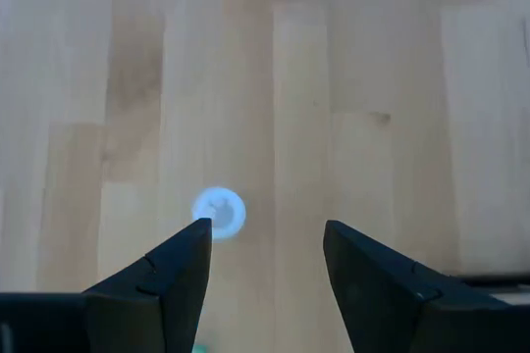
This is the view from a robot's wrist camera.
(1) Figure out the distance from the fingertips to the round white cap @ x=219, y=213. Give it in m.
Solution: 0.145 meters
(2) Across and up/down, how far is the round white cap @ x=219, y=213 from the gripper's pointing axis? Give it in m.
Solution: 0.027 meters to the left, 0.056 meters down
